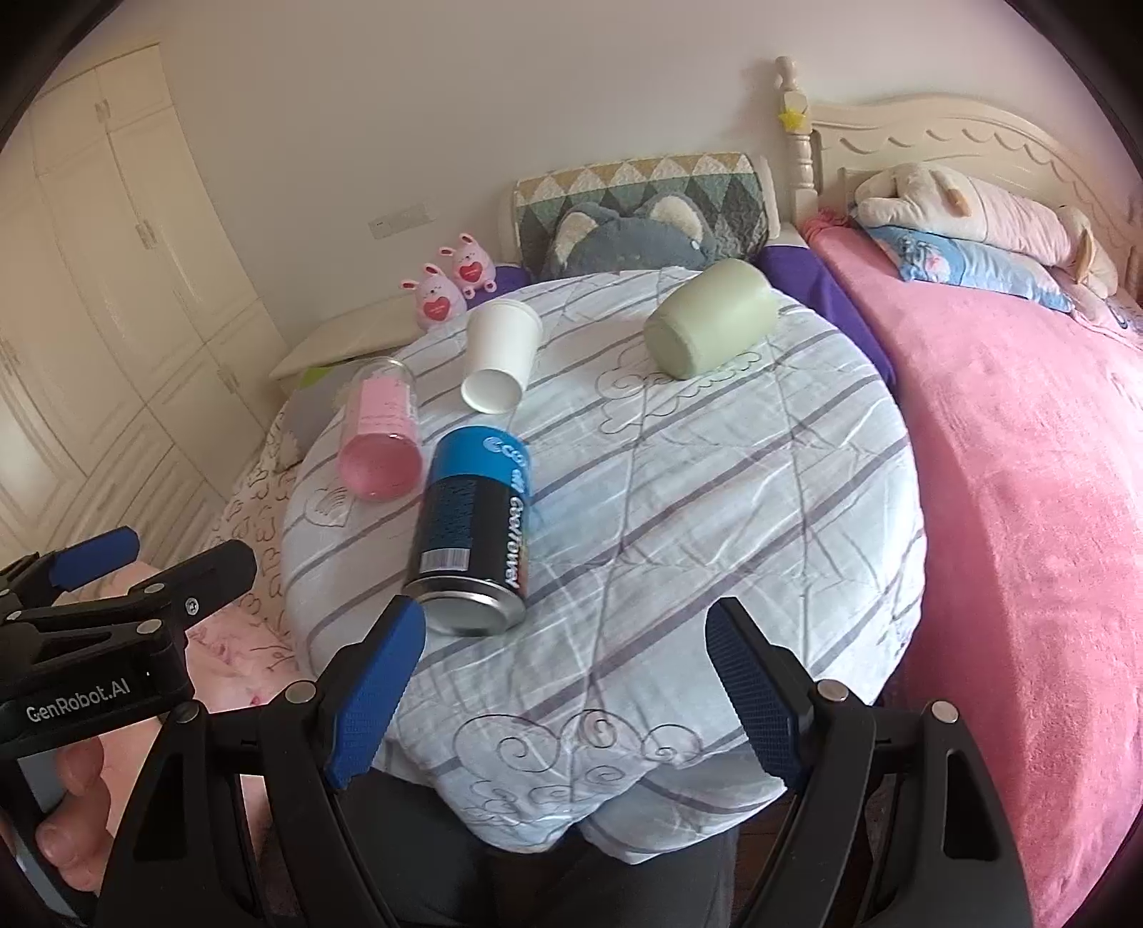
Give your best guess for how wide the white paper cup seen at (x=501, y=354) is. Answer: The white paper cup seen at (x=501, y=354) is approximately 6.0 cm in width.
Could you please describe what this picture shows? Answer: A gripper is held over a round table with a striped cloth, on which several cups and containers stand, in a bedroom with a pink bed and pale wardrobes.
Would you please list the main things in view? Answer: Table, striped cloth, can, cups, bed, plush toys, wardrobe, grippers
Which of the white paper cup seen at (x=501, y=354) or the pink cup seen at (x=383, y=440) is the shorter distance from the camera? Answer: Of the white paper cup seen at (x=501, y=354) and the pink cup seen at (x=383, y=440), nearest the camera position is the pink cup.
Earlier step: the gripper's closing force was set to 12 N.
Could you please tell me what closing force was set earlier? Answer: 12 N
